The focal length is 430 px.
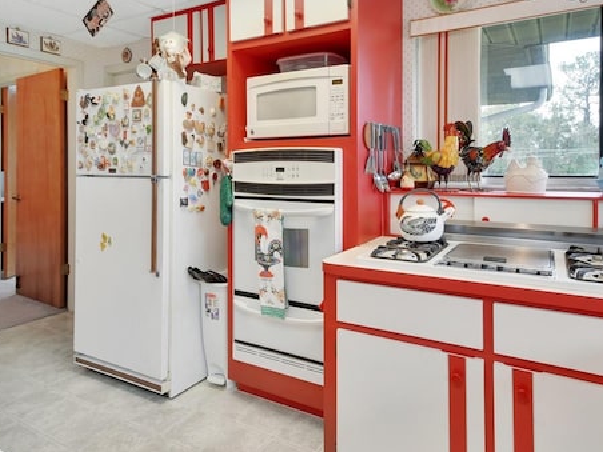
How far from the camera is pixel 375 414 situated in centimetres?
155

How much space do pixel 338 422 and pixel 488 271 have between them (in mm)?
820

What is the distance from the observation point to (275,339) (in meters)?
2.25

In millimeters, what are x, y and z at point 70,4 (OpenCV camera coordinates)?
(-1553, -1494, 3091)

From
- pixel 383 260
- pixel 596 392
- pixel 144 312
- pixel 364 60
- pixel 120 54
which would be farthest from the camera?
pixel 120 54

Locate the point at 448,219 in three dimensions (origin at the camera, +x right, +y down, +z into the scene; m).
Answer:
(0.72, -0.03, 2.05)

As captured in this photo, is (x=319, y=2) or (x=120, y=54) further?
(x=120, y=54)

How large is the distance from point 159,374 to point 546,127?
8.06 feet

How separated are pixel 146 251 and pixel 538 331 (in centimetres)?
198

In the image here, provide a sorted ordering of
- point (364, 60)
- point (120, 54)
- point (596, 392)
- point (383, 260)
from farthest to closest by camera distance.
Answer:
1. point (120, 54)
2. point (364, 60)
3. point (383, 260)
4. point (596, 392)

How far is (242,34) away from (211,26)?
77 centimetres

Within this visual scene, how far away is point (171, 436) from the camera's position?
2.09m

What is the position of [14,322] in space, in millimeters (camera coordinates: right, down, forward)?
(-2425, 819, 3833)

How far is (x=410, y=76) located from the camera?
2456 millimetres

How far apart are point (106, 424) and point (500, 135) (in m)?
2.55

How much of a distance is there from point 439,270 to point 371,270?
0.24m

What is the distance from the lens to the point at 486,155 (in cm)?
214

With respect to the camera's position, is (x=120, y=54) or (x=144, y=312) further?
(x=120, y=54)

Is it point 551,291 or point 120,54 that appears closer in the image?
point 551,291

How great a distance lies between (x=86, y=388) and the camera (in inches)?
103

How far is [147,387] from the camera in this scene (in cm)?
249

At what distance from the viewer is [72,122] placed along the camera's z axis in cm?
402

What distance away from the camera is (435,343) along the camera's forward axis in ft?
4.63
